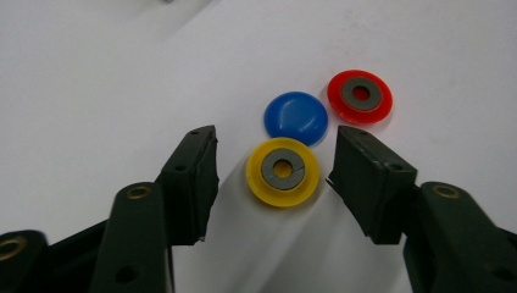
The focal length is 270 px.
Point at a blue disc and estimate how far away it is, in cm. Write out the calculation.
Location: (295, 115)
Edges: (266, 110), (327, 123)
Size in the image = √((327 − 266)² + (123 − 110)²) = 62 px
Actual size ≈ 2.8 cm
Distance from the camera = focal length × actual size / size in the image = 270 × 2.8 / 62 = 12.2 cm
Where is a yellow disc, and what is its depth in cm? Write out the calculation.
Location: (284, 198)
Edges: (246, 172), (318, 172)
Size in the image = 318 − 246 = 72 px
Actual size ≈ 2.9 cm
Distance from the camera = focal length × actual size / size in the image = 270 × 2.9 / 72 = 10.9 cm
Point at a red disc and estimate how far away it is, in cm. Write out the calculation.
Location: (343, 92)
Edges: (328, 97), (390, 97)
Size in the image = 390 − 328 = 62 px
Actual size ≈ 2.8 cm
Distance from the camera = focal length × actual size / size in the image = 270 × 2.8 / 62 = 12.2 cm
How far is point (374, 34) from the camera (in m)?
0.143
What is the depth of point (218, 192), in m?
0.113
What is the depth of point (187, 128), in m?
0.126
